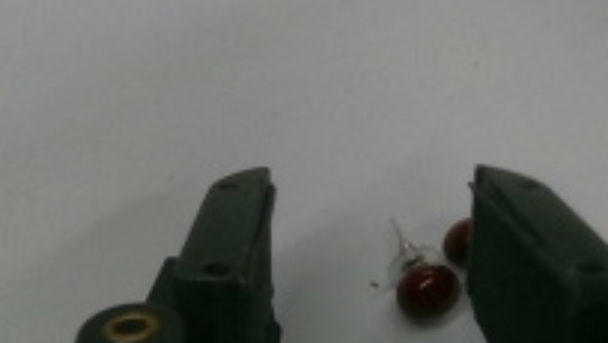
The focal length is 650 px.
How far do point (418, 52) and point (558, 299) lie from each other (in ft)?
0.297

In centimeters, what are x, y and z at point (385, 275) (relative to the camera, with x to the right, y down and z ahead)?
(1.6, 2.0, 12.3)

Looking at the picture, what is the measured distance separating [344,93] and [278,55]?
0.060 feet

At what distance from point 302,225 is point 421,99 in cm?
4.0

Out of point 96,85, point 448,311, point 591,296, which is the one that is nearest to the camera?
point 591,296

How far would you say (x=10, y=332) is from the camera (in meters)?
0.117

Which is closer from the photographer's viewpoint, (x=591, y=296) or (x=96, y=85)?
(x=591, y=296)

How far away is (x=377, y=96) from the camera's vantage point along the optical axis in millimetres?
144

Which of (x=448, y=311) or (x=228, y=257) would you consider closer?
(x=228, y=257)

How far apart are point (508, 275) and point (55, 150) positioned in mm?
97

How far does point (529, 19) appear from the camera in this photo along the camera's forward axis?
6.12 inches

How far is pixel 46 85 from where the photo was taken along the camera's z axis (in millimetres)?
145

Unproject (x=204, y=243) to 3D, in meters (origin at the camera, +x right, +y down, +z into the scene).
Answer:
(-0.012, 0.009, 0.078)

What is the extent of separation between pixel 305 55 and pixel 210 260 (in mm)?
85

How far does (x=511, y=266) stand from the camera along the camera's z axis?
0.265 ft

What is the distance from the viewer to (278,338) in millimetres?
115

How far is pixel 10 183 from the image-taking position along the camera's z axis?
133 millimetres

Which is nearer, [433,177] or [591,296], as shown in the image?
[591,296]

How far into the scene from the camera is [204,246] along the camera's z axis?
0.253 feet

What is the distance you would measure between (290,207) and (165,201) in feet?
0.083

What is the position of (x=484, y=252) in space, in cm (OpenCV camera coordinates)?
(2.5, 1.1, 8.9)

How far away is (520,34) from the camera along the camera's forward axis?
0.153 metres

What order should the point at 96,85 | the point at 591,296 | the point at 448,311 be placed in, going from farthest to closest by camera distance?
the point at 96,85, the point at 448,311, the point at 591,296
